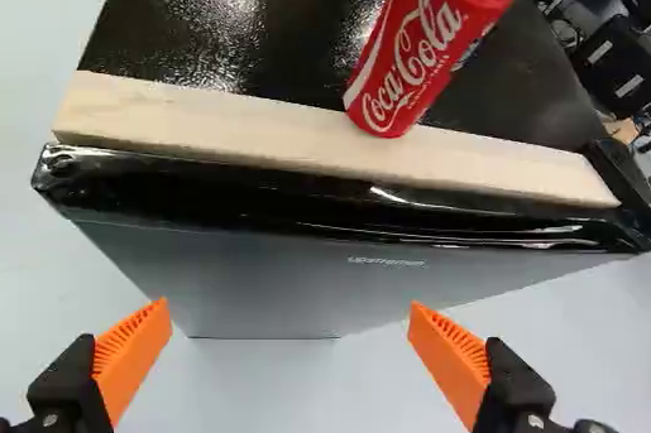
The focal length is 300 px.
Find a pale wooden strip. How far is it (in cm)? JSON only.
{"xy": [257, 133], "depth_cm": 21.7}
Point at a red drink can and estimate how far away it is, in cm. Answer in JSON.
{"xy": [421, 39], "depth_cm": 16.2}
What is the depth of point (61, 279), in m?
0.812
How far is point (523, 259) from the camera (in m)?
0.271
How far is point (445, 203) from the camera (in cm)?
22.7
